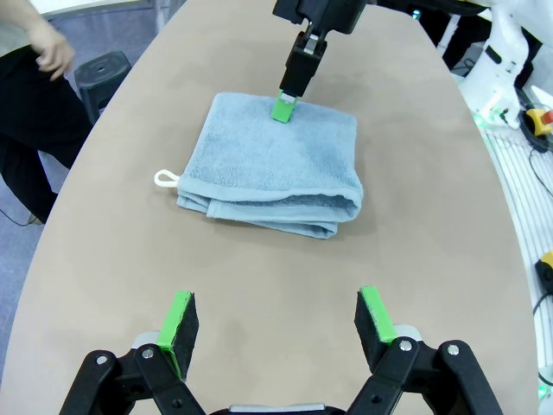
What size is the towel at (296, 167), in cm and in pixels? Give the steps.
Physical size ≈ 19.2 cm
Opposite edges: (194, 148), (358, 179)
Size in the image = √((358 - 194)² + (179 - 148)²) = 167 px
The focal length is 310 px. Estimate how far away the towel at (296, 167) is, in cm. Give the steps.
Distance from the camera = focal length × physical size / size in the image = 310 × 19.2 / 167 = 35.6 cm
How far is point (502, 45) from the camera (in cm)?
52.6
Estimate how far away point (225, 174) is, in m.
0.344
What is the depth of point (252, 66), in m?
0.461
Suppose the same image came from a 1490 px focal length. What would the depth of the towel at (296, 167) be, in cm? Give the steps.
Distance from the camera = focal length × physical size / size in the image = 1490 × 19.2 / 167 = 171.3 cm
